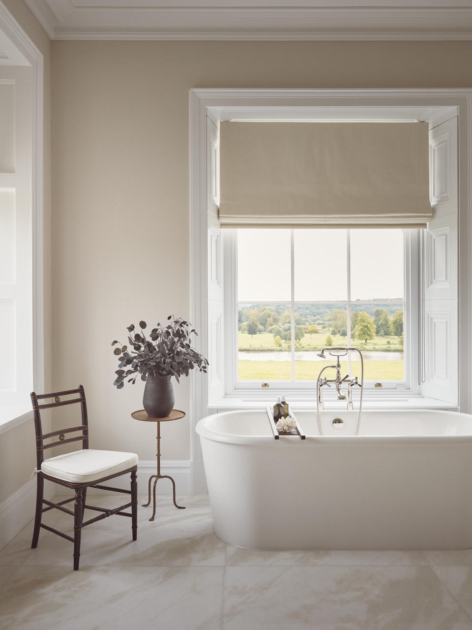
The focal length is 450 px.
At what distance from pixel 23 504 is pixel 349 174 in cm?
287

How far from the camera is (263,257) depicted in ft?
10.9

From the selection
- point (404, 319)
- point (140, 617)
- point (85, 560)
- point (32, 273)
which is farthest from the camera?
point (404, 319)

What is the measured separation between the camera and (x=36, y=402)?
7.43ft

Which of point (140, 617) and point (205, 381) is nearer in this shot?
point (140, 617)

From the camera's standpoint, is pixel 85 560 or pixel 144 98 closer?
pixel 85 560

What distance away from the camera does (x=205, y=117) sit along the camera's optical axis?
2.92 metres

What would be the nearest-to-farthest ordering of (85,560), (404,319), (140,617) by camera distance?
1. (140,617)
2. (85,560)
3. (404,319)

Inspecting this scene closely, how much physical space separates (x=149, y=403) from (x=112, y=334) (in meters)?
0.63

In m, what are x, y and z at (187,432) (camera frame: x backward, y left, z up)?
(-2.94, 0.32, -0.77)

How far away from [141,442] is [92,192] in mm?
1668

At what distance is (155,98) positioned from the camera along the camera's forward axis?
9.57 feet

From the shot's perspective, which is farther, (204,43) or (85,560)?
(204,43)

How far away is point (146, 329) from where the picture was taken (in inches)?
115

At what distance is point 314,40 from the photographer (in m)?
2.92

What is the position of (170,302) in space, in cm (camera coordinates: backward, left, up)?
(-293, 43, 8)

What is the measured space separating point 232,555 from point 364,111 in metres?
2.80

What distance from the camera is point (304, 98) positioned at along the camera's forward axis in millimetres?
2916

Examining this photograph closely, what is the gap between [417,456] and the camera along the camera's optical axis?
2174 mm

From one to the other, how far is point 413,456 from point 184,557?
122 centimetres

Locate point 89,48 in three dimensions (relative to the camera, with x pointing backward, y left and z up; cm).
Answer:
(-290, 95, 172)

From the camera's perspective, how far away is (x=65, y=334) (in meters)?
2.93

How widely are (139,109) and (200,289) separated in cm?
124
